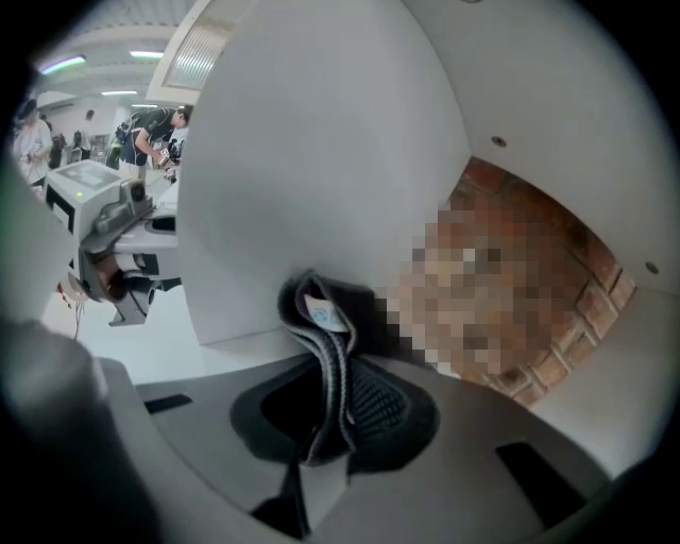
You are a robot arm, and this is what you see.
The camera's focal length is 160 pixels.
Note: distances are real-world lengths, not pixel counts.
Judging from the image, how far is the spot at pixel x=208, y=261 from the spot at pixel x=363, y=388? 10.3 cm.
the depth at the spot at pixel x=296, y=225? 7.8 cm.
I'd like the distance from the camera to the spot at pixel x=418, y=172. 10.5 cm.
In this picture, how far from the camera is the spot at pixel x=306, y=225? 8.1 cm.
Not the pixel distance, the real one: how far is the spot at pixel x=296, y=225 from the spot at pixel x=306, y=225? 0.6 cm.
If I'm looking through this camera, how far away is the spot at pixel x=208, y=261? 6.0 cm.
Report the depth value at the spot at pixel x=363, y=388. 7.8 cm.
